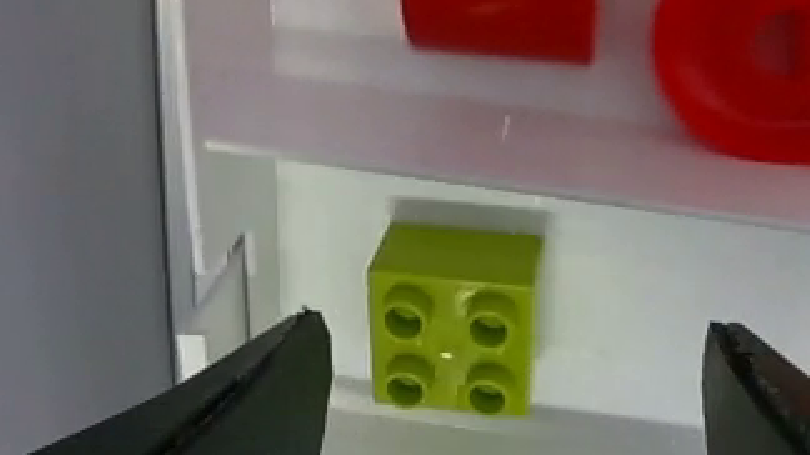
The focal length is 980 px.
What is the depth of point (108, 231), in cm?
20.5
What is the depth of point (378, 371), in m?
0.193
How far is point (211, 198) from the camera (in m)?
0.166
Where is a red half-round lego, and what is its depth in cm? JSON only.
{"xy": [781, 13], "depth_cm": 16.2}
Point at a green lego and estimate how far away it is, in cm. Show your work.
Position in the image: (451, 291)
Opposite edges: (444, 406), (457, 231)
Apparent size = √((457 - 444)² + (406 - 231)²) = 175 px
Real size ≈ 3.5 cm
Distance from the camera = focal length · real size / apparent size = 980 · 3.5 / 175 = 19.6 cm
